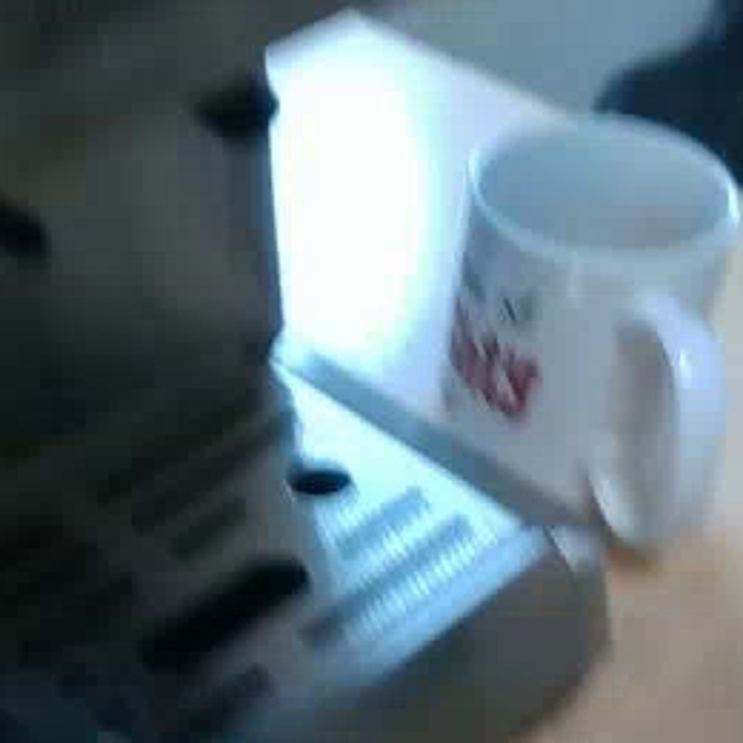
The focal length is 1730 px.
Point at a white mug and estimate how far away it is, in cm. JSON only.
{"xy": [584, 384], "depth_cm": 52.6}
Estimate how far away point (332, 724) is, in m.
0.42
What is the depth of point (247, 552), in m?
0.47
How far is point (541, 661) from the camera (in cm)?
47.1
